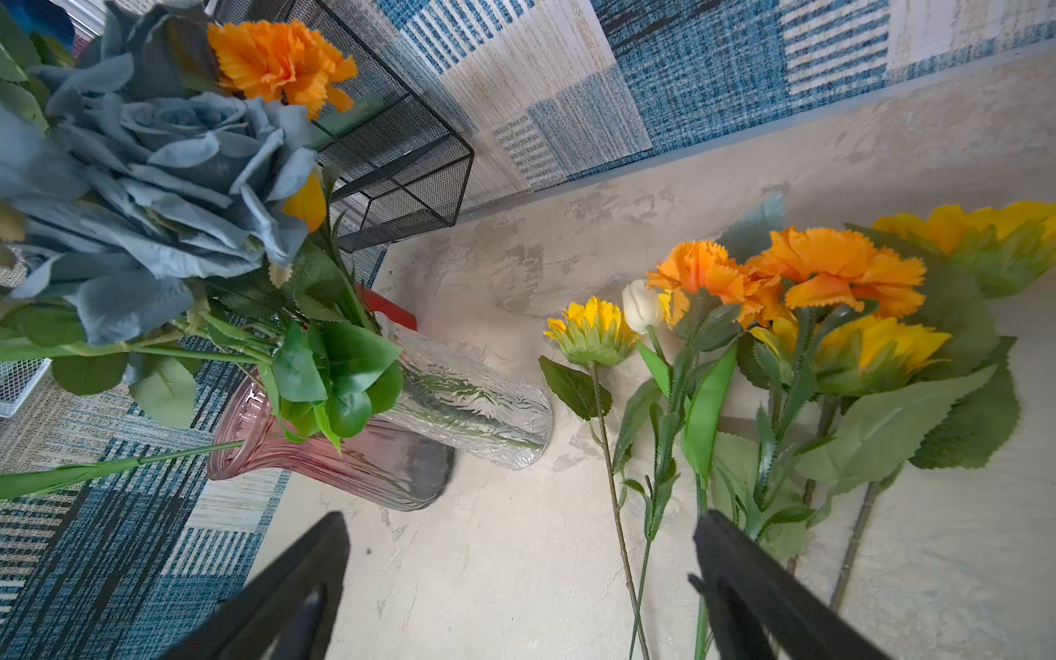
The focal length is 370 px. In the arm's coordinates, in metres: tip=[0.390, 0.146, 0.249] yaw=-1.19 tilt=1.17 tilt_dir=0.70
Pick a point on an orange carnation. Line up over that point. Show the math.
Orange carnation: at (280, 60)
Going straight down, the gripper lands at: (729, 581)
Gap right in the image ≈ -0.095 m
Gap up in the image ≈ 0.208 m
Image right, in the arm's axes = (cos(yaw), sin(yaw)) = (cos(-1.19), sin(-1.19)) = (0.372, -0.928)
Image up, in the arm's axes = (-sin(yaw), cos(yaw)) = (0.928, 0.372)
Move = gap right × image right + gap up × image up = -0.095 × (0.372, -0.928) + 0.208 × (0.928, 0.372) = (0.158, 0.166) m
Target = tip + move = (0.390, 0.146) + (0.158, 0.166) = (0.548, 0.312) m
Length of the move = √(0.158² + 0.166²) = 0.229 m
Lined up before moving (within 0.02 m)? 0.229 ≥ 0.02, so no
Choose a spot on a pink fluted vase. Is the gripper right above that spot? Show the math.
Pink fluted vase: at (390, 466)
Going straight down, the gripper lands at: (729, 581)
Gap right in the image ≈ -0.288 m
Gap up in the image ≈ 0.097 m
Image right, in the arm's axes = (cos(yaw), sin(yaw)) = (cos(-1.19), sin(-1.19)) = (0.372, -0.928)
Image up, in the arm's axes = (-sin(yaw), cos(yaw)) = (0.928, 0.372)
Move = gap right × image right + gap up × image up = -0.288 × (0.372, -0.928) + 0.097 × (0.928, 0.372) = (-0.017, 0.303) m
Target = tip + move = (0.390, 0.146) + (-0.017, 0.303) = (0.373, 0.449) m
Length of the move = √((-0.017)² + 0.303²) = 0.303 m
Lined up (within 0.02 m)? 0.303 ≥ 0.02, so no
